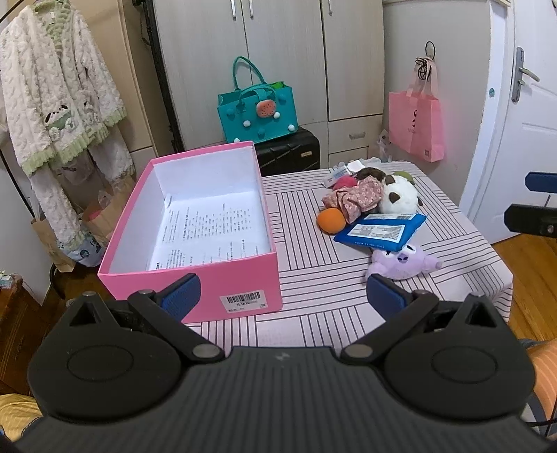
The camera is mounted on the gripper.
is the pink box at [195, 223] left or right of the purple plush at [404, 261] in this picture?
left
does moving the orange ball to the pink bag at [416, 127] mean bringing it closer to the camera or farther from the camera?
farther
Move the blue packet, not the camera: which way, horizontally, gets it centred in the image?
left
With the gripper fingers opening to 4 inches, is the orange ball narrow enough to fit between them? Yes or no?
yes
